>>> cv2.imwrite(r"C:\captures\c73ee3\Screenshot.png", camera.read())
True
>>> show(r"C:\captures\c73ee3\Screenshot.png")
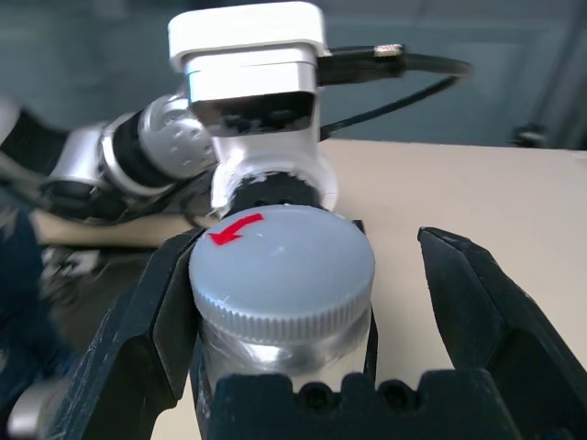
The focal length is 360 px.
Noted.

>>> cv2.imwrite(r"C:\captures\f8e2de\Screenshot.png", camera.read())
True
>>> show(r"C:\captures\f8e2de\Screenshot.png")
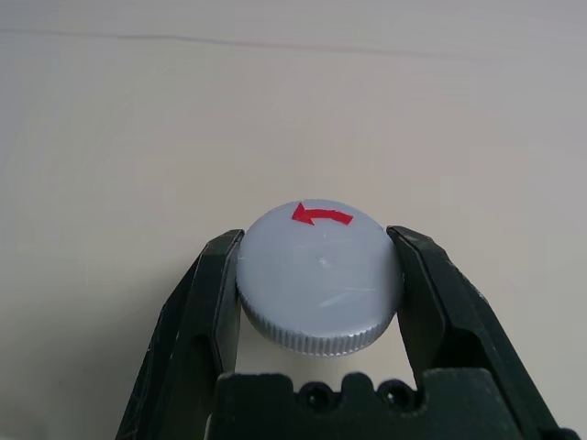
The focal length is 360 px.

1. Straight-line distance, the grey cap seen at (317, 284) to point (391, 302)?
~2.2 cm
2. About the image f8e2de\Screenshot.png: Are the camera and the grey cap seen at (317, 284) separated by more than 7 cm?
yes
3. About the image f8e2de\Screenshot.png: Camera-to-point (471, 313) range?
Around 8.0 cm.
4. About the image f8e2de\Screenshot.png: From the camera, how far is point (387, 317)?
That's 10.0 cm.
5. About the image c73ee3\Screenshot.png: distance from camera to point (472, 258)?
That's 9.5 cm.
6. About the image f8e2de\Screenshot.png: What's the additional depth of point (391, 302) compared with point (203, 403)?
My estimate is 2.3 cm.
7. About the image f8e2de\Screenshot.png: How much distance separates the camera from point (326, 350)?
It's 9.7 cm away.
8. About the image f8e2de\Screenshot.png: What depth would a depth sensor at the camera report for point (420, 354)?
Approximately 9.3 cm.
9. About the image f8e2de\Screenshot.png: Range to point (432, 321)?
It's about 8.6 cm away.
